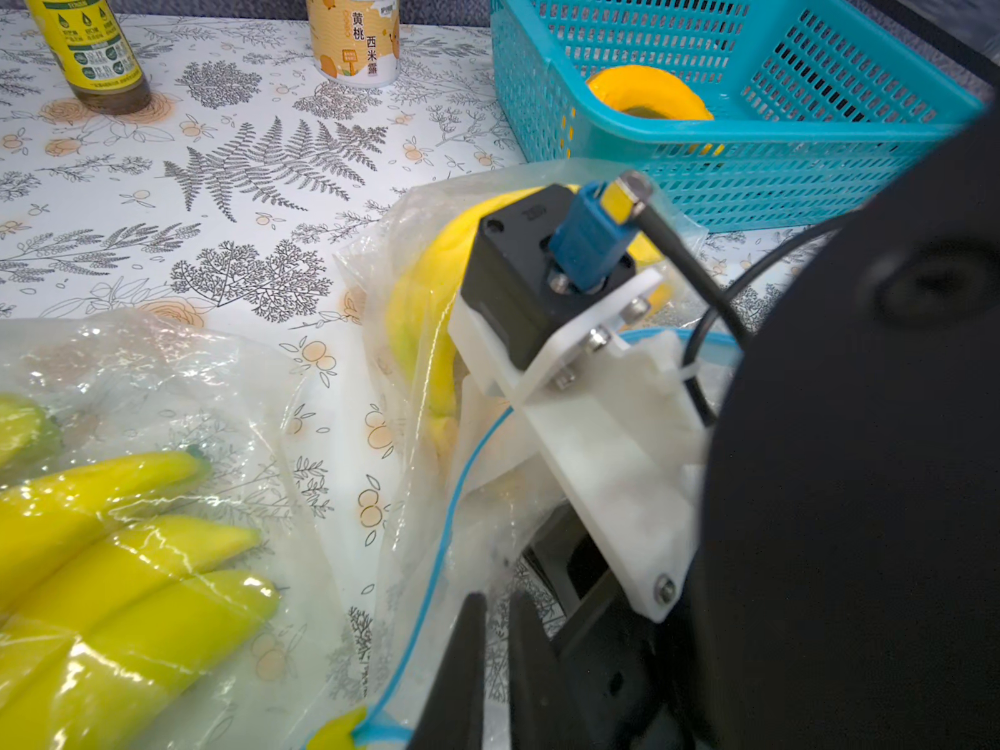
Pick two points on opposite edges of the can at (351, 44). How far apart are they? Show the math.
True span ≈ 7.0 cm
Endpoints: (312, 44), (399, 44)
Apparent span = 399 − 312 = 87 px
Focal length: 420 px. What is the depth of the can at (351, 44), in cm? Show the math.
Depth = focal length × true span ÷ apparent span = 420 × 7.0 ÷ 87 = 33.8 cm
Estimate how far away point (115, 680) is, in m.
0.122
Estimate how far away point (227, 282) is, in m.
0.244
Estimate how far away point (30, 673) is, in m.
0.113
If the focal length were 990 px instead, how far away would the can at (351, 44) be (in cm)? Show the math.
Depth = focal length × true span ÷ apparent span = 990 × 7.0 ÷ 87 = 79.7 cm
